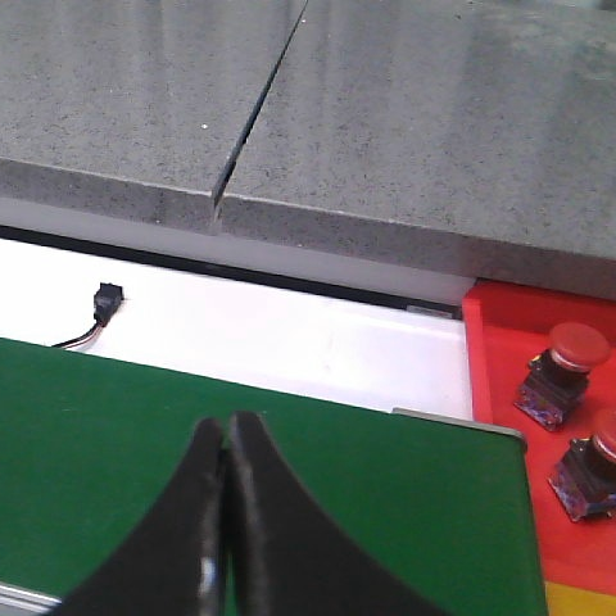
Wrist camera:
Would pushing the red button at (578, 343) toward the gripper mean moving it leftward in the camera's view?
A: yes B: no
A
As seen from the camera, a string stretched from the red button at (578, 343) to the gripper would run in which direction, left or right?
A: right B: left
B
